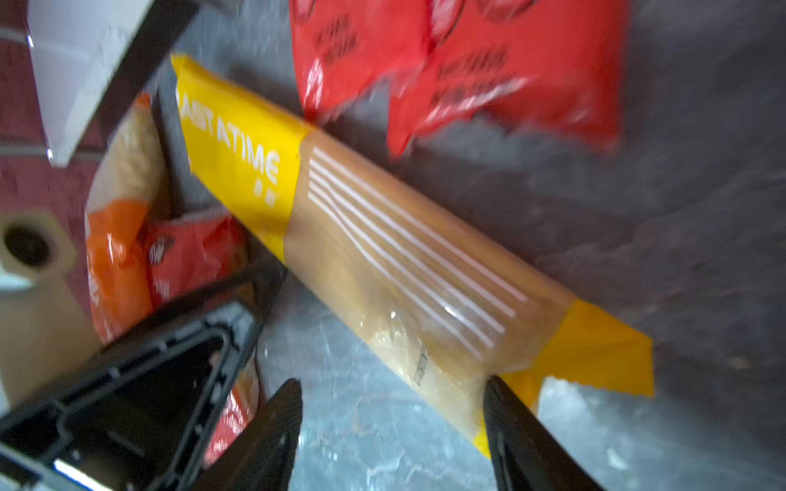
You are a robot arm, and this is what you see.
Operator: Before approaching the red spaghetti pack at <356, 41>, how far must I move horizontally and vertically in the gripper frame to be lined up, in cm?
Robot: You'd move 1.1 cm left and 10.4 cm up.
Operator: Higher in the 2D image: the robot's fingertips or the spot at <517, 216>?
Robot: In the 2D image, the spot at <517, 216> appears higher than the robot's fingertips.
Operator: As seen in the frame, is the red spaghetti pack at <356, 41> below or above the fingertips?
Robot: The red spaghetti pack at <356, 41> appears above the fingertips in the frame.
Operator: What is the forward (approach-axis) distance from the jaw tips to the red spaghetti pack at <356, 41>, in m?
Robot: Something like 0.077 m.
